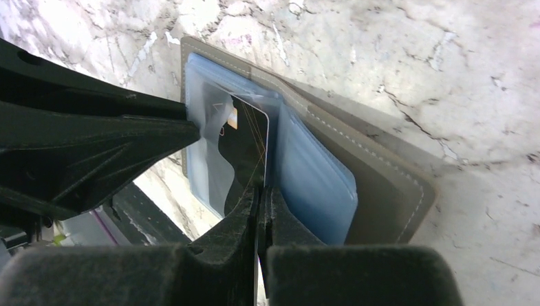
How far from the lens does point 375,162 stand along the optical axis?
0.118m

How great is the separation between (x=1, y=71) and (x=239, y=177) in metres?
0.112

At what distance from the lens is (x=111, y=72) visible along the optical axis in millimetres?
267

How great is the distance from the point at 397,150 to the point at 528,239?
0.050 meters

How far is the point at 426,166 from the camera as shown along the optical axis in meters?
0.108

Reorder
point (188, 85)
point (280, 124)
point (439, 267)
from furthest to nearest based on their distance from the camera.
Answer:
point (188, 85) → point (280, 124) → point (439, 267)

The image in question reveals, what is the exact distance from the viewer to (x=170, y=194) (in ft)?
0.890

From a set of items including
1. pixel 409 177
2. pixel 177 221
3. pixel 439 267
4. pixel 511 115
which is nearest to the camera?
pixel 439 267

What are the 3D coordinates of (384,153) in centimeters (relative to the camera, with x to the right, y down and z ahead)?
(4.5, 0.0, 11.5)

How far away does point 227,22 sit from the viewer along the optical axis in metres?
0.151

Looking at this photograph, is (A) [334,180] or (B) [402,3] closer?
(B) [402,3]

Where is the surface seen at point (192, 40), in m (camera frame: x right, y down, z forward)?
(-0.045, -0.065, 0.174)

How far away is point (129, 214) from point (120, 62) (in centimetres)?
20.3

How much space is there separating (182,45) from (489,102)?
16.0cm

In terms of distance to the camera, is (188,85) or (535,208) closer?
(535,208)

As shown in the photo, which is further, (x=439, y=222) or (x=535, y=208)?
(x=439, y=222)

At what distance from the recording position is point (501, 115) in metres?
0.088

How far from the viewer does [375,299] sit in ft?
0.099

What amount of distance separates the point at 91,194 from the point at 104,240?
39.7cm

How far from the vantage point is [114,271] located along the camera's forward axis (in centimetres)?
3.3

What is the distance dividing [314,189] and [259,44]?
0.073 meters

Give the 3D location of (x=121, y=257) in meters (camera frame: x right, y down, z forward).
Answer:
(-0.017, 0.012, 0.034)

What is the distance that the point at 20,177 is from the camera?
0.440 ft
